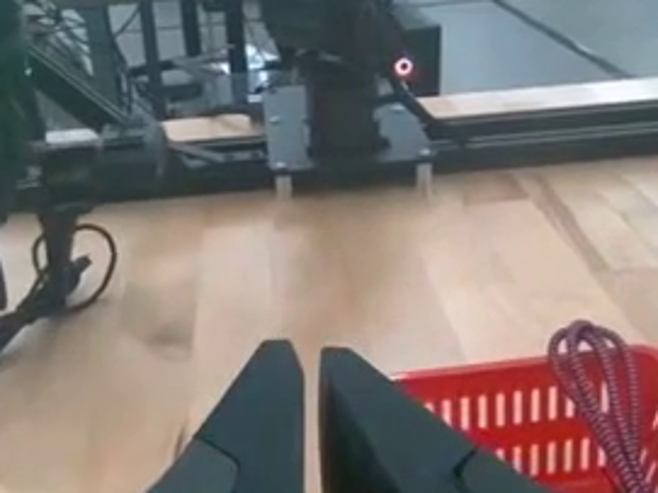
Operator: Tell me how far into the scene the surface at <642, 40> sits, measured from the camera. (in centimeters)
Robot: The surface at <642, 40> sits about 373.6 cm away.
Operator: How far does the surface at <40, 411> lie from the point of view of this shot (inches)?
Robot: About 15.2 in from the camera.
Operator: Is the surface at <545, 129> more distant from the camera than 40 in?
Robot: No
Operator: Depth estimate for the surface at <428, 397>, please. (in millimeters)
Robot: Estimated at 310 mm.
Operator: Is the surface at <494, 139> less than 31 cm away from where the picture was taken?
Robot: No
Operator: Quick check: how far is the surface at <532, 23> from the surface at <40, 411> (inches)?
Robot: They're about 161.1 in apart.
